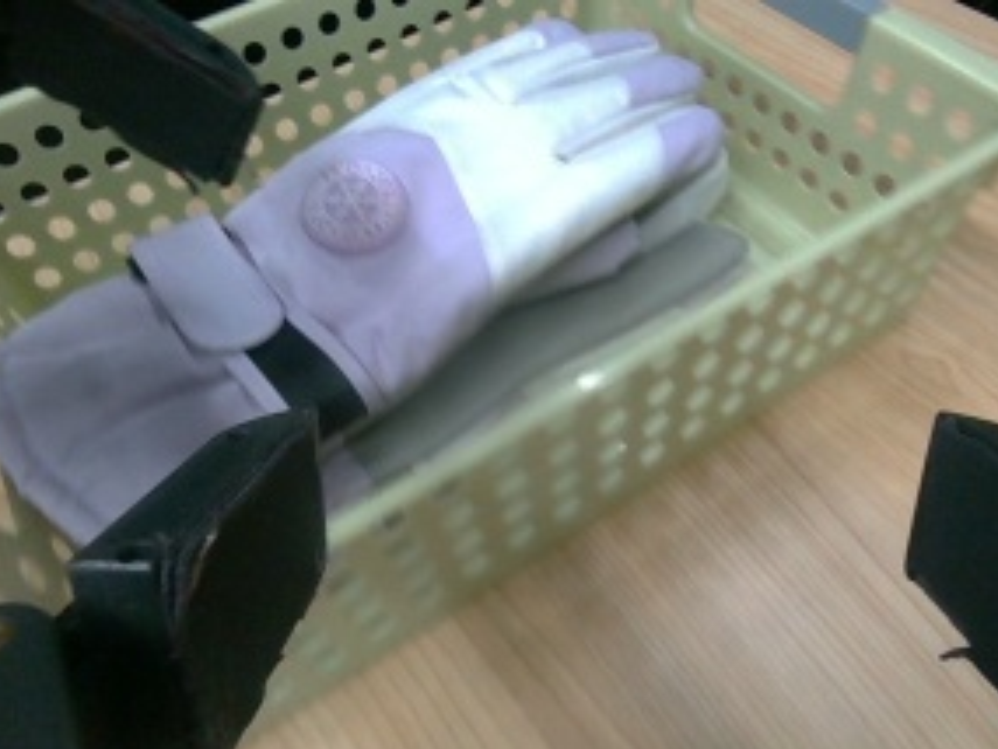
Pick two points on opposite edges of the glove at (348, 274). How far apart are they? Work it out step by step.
Real size ≈ 23.6 cm
Edges: (4, 472), (697, 75)
Apparent size = √((697 − 4)² + (472 − 75)²) = 799 px
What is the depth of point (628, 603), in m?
0.22
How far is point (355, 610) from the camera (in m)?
0.18
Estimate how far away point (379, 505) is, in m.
0.15
